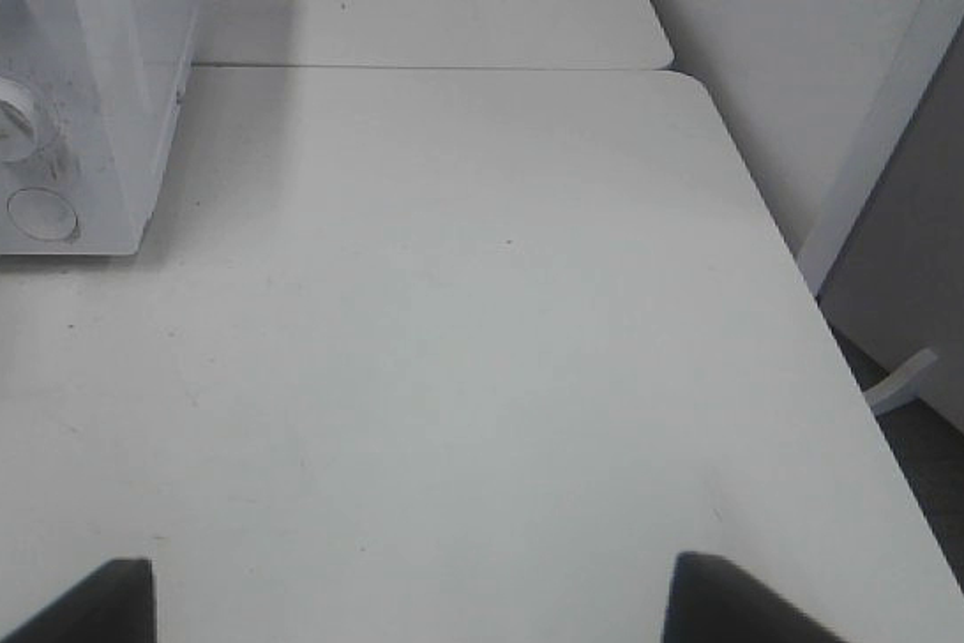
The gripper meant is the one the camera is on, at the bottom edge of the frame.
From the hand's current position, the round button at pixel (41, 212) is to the left.
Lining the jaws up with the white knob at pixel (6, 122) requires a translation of 18.6 cm left and 4.0 cm up.
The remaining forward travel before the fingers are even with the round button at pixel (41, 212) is 39.0 cm.
